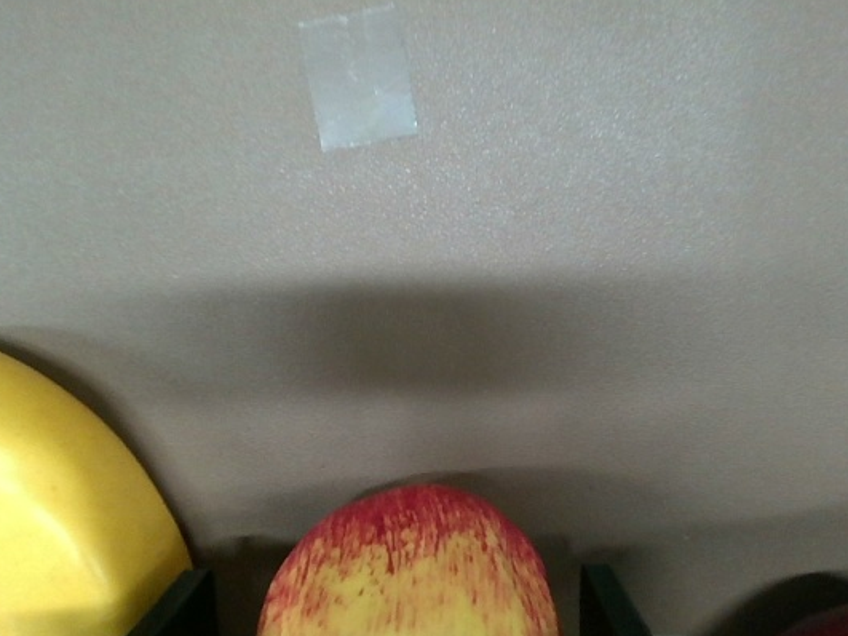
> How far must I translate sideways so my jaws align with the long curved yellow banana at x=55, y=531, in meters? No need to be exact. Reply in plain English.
For the fingers to line up with the long curved yellow banana at x=55, y=531, the hand should shift 0.07 m left.
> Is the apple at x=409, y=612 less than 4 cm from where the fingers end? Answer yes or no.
no
